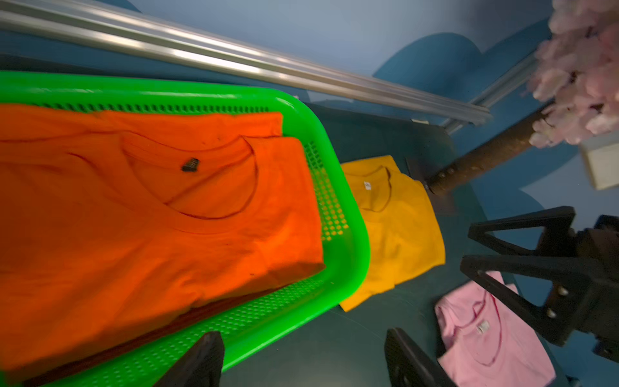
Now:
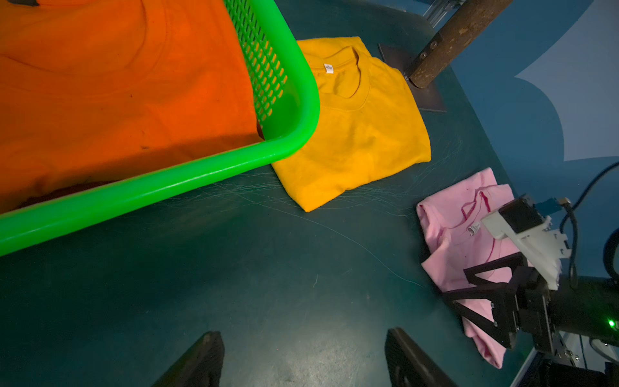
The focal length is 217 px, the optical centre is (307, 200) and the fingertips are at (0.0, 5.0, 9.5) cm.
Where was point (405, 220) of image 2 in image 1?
[422, 318]
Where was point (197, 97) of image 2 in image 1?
[284, 231]
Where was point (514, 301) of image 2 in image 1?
out of view
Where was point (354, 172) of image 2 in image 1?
[384, 280]
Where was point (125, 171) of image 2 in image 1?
[240, 292]
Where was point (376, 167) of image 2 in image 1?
[400, 272]
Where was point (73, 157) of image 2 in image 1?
[213, 284]
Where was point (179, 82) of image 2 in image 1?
[273, 220]
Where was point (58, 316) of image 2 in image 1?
out of view
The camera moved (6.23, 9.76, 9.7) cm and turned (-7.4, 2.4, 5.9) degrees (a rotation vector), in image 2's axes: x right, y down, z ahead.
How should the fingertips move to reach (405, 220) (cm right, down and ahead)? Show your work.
Match in image 1: (422, 318)
Lens distortion: small, but non-square pixels can throw off triangulation
Depth: about 32.0 cm
Right of the camera: about 14.6 cm
Down from the camera: about 2.7 cm
Offset = (right, down, depth) - fingertips = (14.6, 2.7, 32.0) - (0.0, 5.0, 9.5) = (14.6, -2.3, 22.5) cm
Between the fingers? no
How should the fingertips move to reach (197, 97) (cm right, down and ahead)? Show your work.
Match in image 1: (284, 231)
Lens distortion: small, but non-square pixels can throw off triangulation
Depth: about 20.8 cm
Right of the camera: about -10.6 cm
Down from the camera: about -9.3 cm
Offset = (right, down, depth) - fingertips = (-10.6, -9.3, 20.8) - (0.0, 5.0, 9.5) = (-10.6, -14.3, 11.3) cm
Between the fingers? no
